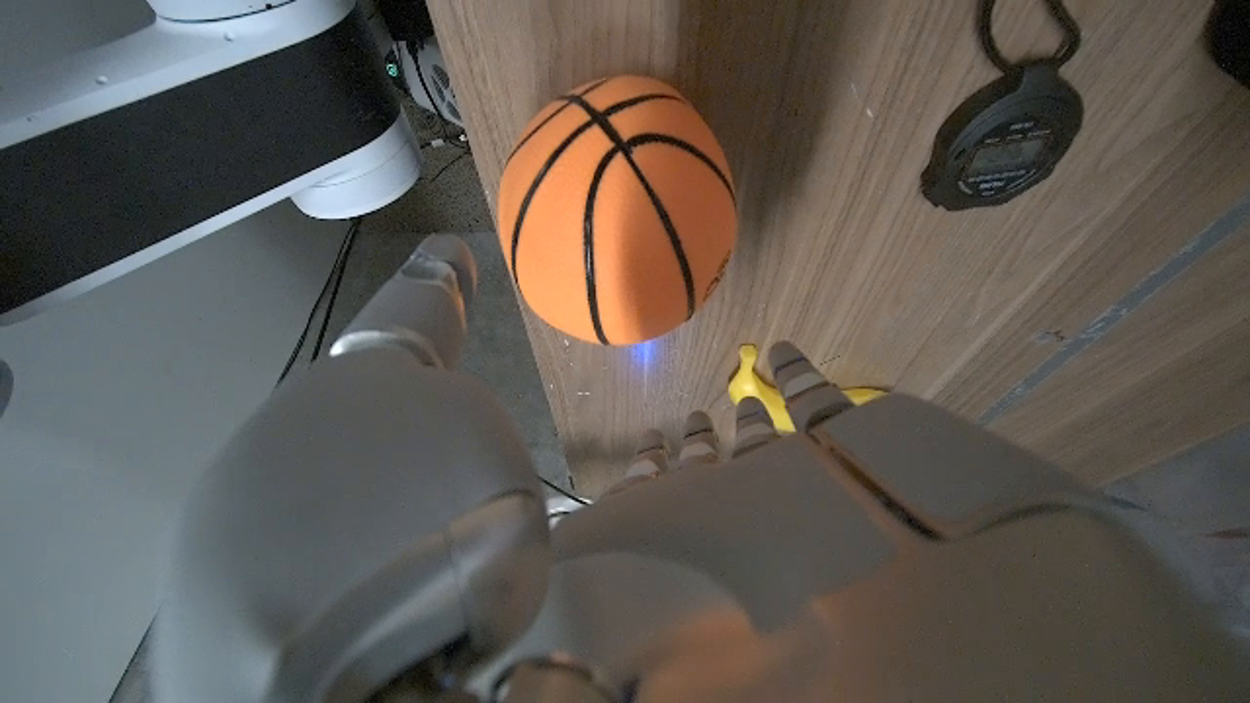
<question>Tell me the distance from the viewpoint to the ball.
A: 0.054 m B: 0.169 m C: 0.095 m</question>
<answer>B</answer>
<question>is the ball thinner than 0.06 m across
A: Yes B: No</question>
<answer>B</answer>
